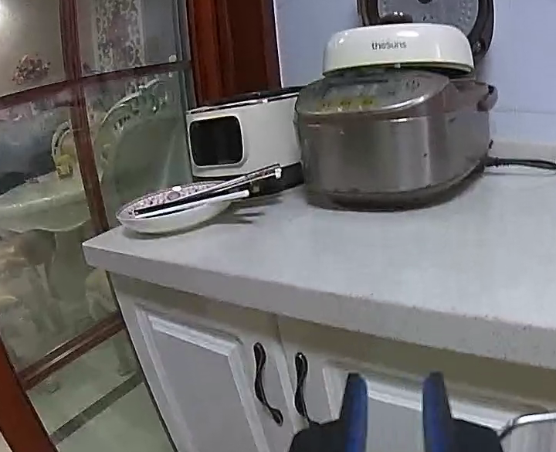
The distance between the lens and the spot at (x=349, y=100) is 609 millimeters.
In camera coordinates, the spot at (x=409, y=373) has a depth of 444 millimeters.
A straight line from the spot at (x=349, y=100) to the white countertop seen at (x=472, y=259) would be 277 millimeters long.
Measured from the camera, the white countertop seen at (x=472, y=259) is 447 millimeters away.
